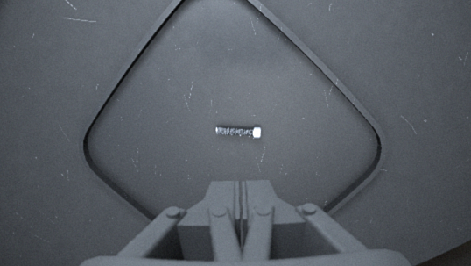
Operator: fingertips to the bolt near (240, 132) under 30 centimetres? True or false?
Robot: true
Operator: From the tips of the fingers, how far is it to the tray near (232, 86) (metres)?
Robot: roughly 0.193 metres
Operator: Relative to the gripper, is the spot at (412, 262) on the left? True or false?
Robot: false
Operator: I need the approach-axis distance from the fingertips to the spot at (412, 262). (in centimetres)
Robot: roughly 15.2 centimetres
